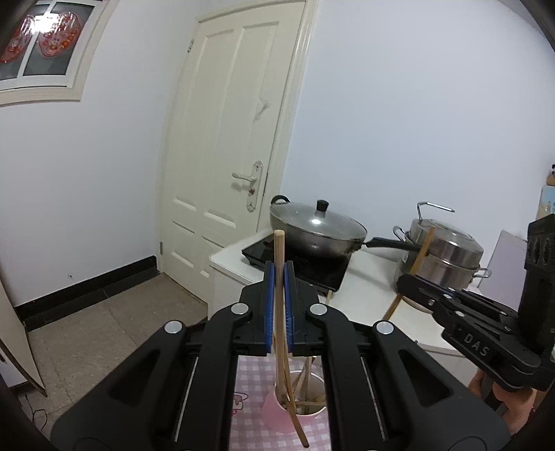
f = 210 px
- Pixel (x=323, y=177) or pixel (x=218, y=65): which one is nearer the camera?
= pixel (x=323, y=177)
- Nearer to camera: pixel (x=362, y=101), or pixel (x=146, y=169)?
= pixel (x=362, y=101)
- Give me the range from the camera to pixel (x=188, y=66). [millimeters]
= 1123
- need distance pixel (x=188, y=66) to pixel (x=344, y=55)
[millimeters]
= 1042
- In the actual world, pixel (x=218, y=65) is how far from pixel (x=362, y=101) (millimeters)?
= 874
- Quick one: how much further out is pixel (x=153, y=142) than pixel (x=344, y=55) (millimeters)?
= 540
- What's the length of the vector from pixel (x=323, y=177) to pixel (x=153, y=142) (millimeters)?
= 1199
